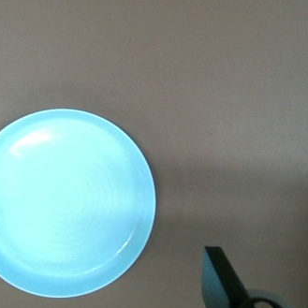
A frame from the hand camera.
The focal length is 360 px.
### Is the light blue plate seen at [60, 200] sitting left or right of the fingertips?
left

### The light blue plate seen at [60, 200] — how far ahead of the fingertips along the approach axis in cm? No need to be exact. Leave out the unit.
20

